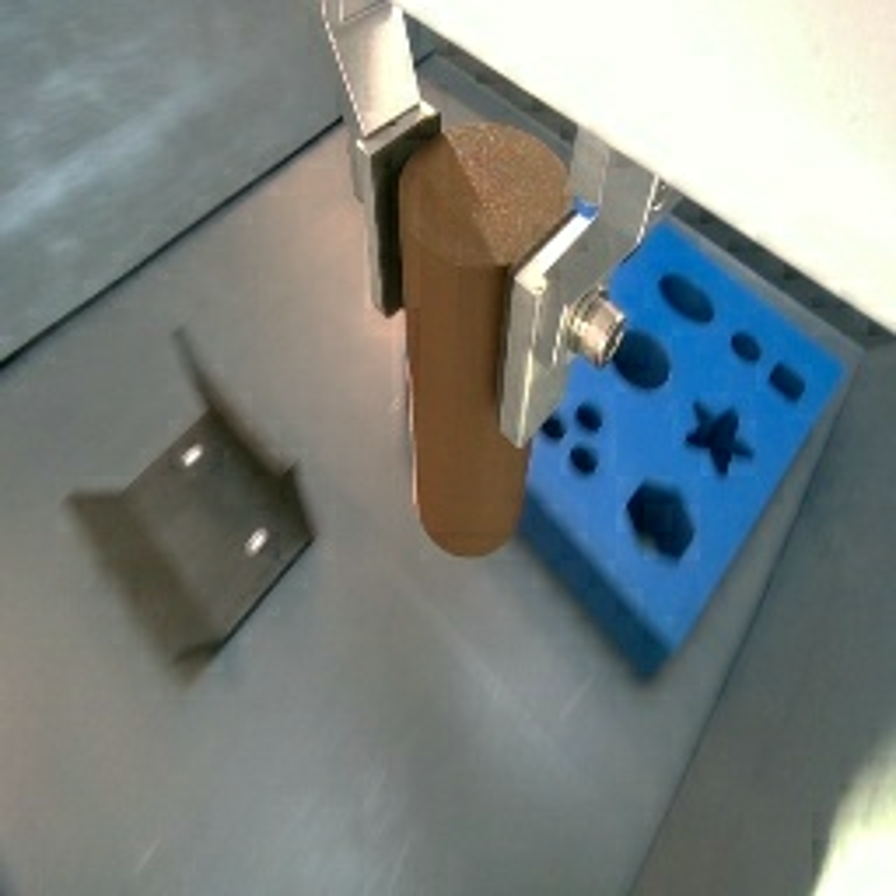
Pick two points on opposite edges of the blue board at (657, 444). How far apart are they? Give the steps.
Real size ≈ 23.6 cm
Edges: (570, 589), (751, 290)
Size in the image = √((751 - 570)² + (589 - 290)²) = 350 px
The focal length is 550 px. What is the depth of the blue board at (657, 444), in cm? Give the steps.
Depth = focal length · real size / size in the image = 550 · 23.6 / 350 = 37.1 cm
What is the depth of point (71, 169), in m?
0.453
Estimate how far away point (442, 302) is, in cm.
11.8
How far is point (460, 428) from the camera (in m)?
0.143
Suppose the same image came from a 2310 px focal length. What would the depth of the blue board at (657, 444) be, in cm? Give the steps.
Depth = focal length · real size / size in the image = 2310 · 23.6 / 350 = 155.8 cm
